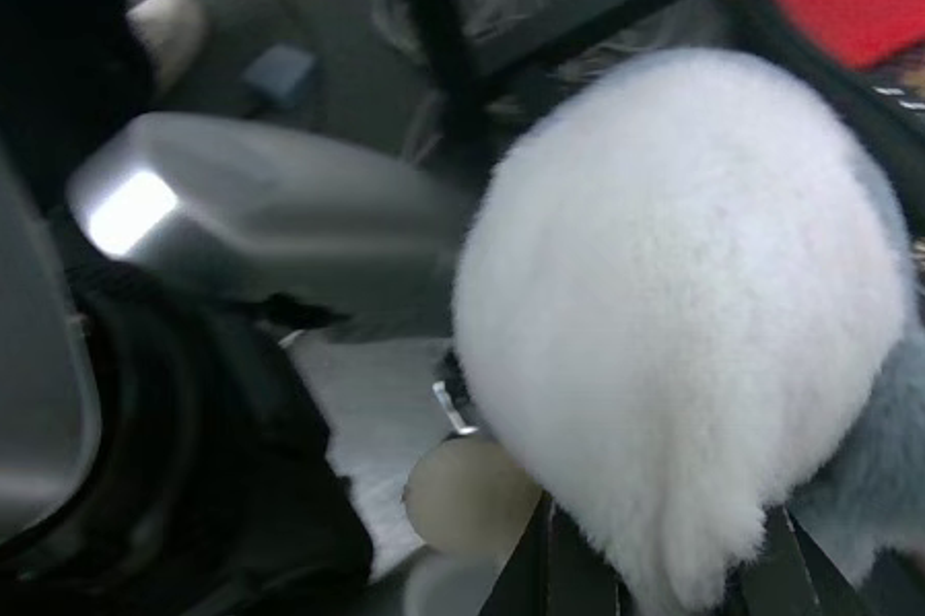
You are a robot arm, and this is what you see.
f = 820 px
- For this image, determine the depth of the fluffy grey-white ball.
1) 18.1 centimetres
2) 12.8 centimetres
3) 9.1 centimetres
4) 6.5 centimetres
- 4) 6.5 centimetres
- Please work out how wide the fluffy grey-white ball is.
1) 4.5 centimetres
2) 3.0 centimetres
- 1) 4.5 centimetres
